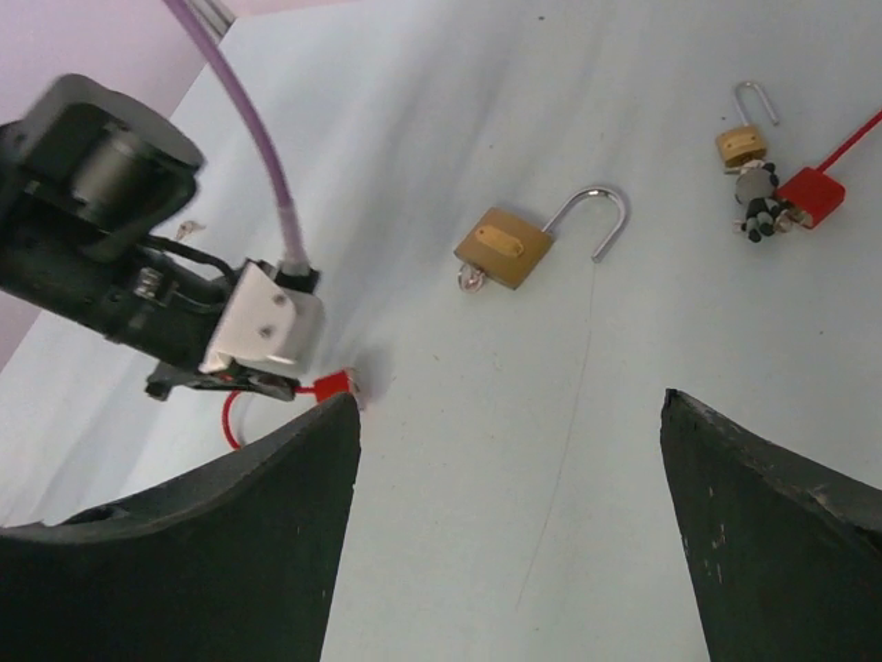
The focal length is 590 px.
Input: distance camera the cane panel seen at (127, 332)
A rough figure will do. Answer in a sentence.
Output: I can't see the cane panel here.
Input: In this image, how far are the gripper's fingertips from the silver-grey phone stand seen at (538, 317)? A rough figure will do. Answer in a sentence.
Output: I can't find the silver-grey phone stand in this picture.
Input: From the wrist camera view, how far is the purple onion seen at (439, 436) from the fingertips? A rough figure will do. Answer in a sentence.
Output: I can't tell, because I don't see any purple onion.
